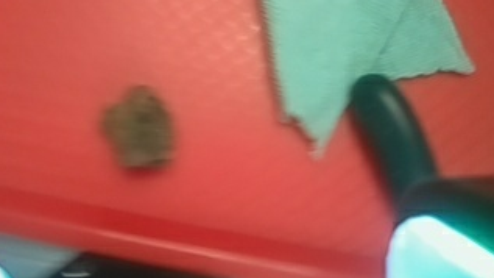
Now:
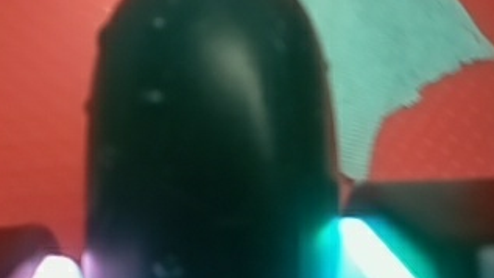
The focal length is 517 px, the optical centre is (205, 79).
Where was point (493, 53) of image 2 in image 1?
[470, 71]
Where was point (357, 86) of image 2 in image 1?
[340, 60]
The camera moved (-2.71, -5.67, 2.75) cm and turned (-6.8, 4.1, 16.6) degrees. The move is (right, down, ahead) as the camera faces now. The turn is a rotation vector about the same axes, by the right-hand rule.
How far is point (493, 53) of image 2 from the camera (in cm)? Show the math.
In image 1: (470, 71)
Lens distortion: too large to triangulate
Depth by eye ≈ 22.5 cm
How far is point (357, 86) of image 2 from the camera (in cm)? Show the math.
In image 1: (340, 60)
Lens distortion: small
With the camera's turn undone = (340, 60) rotated by (6.8, -4.1, -16.6) degrees = (284, -33)
Shift in y = -33 − 86 = -119 px
Pixels from centre = -33 − 79 = -112 px
Depth = (focal length × move down − pixels from centre × move ahead) / shift = (517 × (-5.67) − (-112) × 2.75) / (-119) = (-2931.39 − (-308)) / (-119) = -2623.39 / (-119) = 22.0 cm
